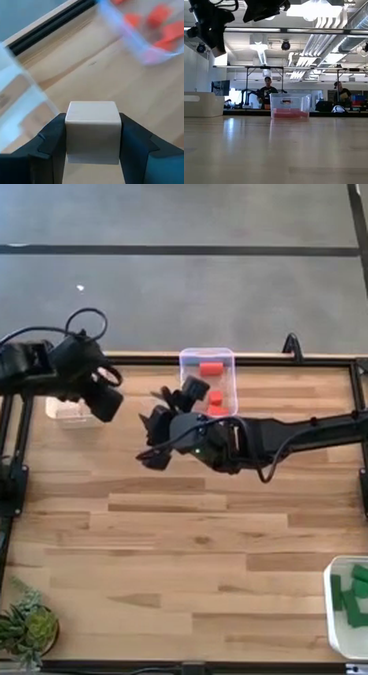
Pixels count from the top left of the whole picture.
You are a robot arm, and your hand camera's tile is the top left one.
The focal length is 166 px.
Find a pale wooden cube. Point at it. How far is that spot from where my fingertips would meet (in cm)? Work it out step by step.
Where the fingertips would meet: pixel (91, 122), depth: about 11.0 cm
Pale wooden cube: pixel (93, 123), depth: about 8.8 cm
Ahead = object depth - fingertip depth = 8.8 - 11.0 = -2.2 cm
Right of the fingertips: about -0.1 cm
Down from the fingertips: about -0.4 cm
Distance = sqrt(ahead^2 + right^2 + down^2) = sqrt((-2.2)^2 + (-0.1)^2 + (-0.4)^2) = 2.2 cm
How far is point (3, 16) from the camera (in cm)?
136.7
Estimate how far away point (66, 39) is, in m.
0.350
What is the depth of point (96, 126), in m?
0.088
